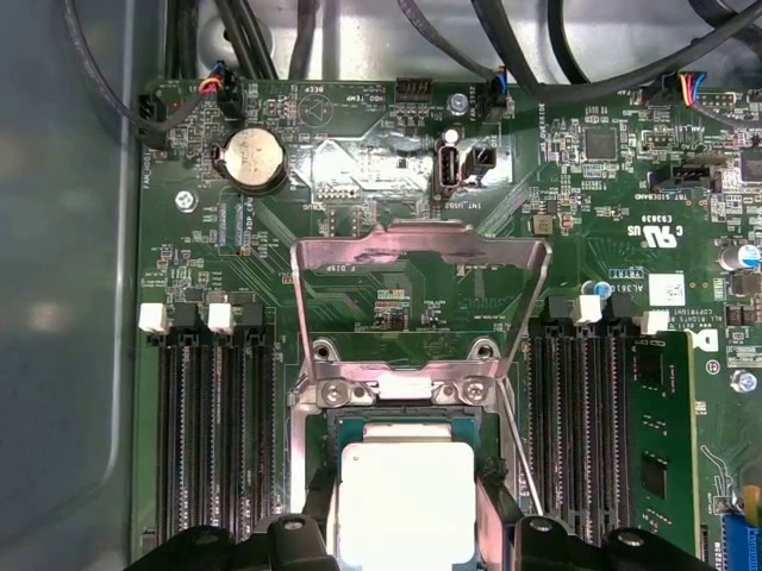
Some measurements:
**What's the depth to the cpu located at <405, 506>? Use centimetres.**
14.5 cm

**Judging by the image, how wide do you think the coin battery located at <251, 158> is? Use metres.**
0.023 m

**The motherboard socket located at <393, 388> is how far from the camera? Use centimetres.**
15.5 cm

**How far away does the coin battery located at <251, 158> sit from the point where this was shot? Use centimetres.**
15.9 cm

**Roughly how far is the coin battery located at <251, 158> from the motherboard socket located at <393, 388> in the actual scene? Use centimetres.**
9.0 cm

